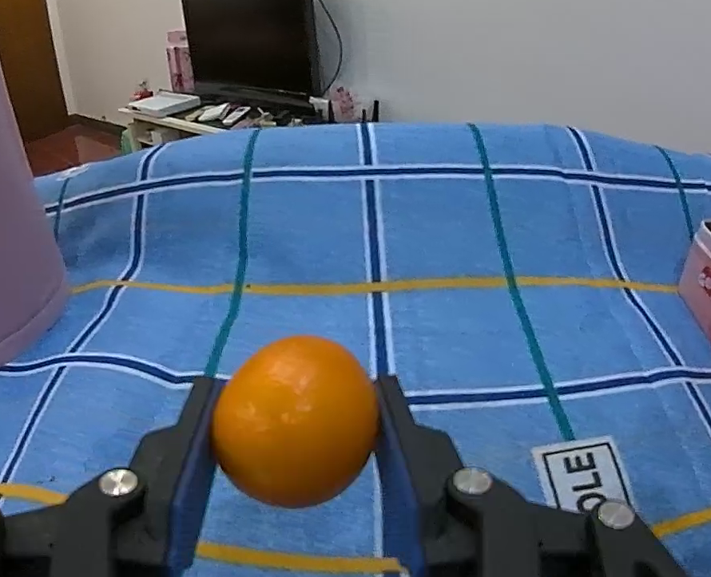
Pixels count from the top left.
Prompt: How far is the surface at 499,214 from where the picture was taken in metres? Answer in a sentence.
Response: That's 0.296 m.

Prompt: quick check: the surface at 8,498 or the surface at 121,92 closer to cam? Tell me briefly.
Response: The surface at 8,498.

Prompt: how far is the surface at 499,214 from the surface at 121,527 in real life
Use metres. Answer in a sentence.
Response: My estimate is 0.277 m.

Prompt: whats closer to the camera the surface at 470,68 or the surface at 30,17
Tell me briefly.
Response: The surface at 470,68.

Prompt: Quick sanity check: the surface at 144,458 more than 0.04 m out from the camera? Yes or no?
Response: yes

